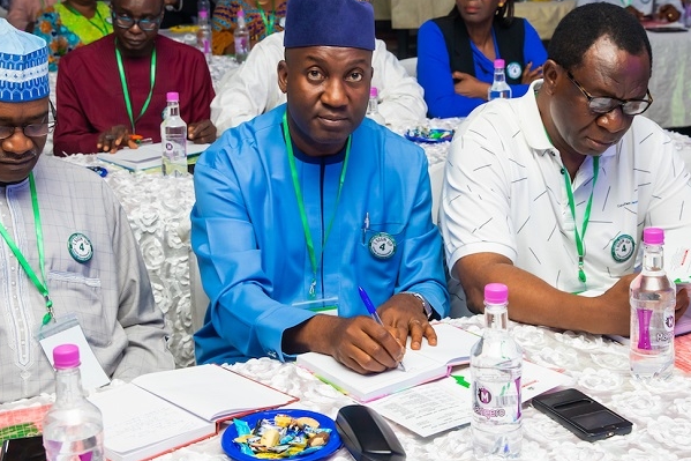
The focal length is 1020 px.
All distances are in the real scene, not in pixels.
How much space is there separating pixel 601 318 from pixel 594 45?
639 mm

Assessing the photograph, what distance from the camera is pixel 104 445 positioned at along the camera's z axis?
1625 millimetres

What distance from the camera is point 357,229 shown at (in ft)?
8.29

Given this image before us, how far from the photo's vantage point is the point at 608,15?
2341mm

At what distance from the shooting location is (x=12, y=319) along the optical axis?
2.28m

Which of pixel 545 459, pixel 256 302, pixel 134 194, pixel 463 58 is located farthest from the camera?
pixel 463 58

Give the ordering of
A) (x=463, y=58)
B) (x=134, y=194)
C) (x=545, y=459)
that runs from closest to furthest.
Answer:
(x=545, y=459), (x=134, y=194), (x=463, y=58)

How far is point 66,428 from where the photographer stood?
1.47 metres

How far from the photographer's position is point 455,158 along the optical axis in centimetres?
254

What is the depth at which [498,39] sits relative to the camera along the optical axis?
17.3ft

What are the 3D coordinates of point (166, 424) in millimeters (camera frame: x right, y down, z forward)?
(-299, 324, 1744)

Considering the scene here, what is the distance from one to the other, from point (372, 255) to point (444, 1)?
25.3 feet

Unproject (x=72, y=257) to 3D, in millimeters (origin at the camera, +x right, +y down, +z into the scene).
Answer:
(-620, 59, 2349)

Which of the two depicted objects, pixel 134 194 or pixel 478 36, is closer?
pixel 134 194

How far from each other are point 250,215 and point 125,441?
0.86 meters

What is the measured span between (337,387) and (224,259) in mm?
551

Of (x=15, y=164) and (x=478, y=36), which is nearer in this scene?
(x=15, y=164)

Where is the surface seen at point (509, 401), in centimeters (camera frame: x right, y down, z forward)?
(26, 27, 162)

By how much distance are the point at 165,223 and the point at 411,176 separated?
1.01 m

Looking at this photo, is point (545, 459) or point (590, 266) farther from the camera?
point (590, 266)

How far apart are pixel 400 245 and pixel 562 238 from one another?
0.41 meters

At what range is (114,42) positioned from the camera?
14.6 ft

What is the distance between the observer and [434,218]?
3.15 m
